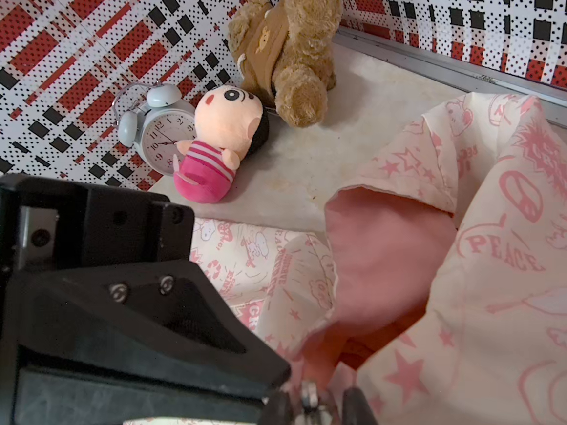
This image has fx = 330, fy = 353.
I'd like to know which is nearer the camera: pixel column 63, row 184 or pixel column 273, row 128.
Pixel column 63, row 184.
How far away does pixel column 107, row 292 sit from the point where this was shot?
About 11.4 cm.
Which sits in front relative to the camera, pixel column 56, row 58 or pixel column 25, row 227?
Pixel column 25, row 227.
